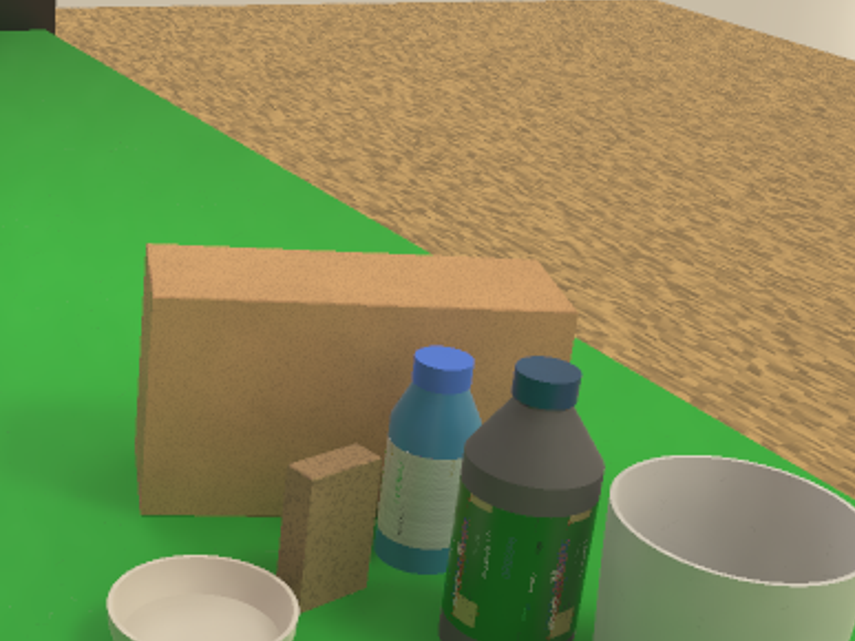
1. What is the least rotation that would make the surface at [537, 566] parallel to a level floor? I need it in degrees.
90°
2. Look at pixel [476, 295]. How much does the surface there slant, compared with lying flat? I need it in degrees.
0°
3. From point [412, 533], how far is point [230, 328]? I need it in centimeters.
14 centimeters
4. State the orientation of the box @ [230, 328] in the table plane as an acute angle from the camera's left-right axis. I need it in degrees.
12°
